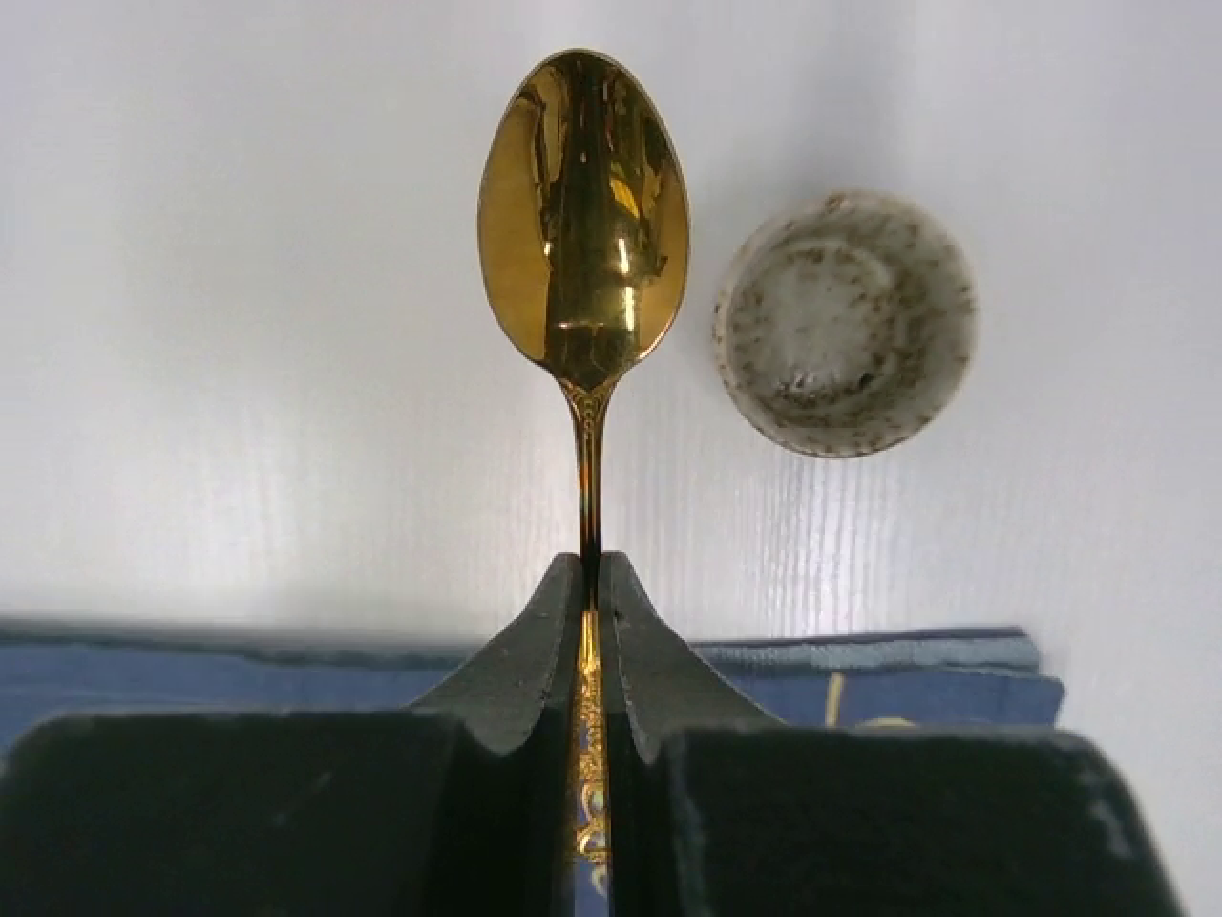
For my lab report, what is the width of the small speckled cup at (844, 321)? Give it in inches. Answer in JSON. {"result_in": 3.1}
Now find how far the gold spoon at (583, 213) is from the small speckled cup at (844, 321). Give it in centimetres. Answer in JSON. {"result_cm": 15.4}
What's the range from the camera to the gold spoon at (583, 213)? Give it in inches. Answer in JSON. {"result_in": 4.5}
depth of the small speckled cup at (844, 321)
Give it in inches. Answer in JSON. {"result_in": 9.7}
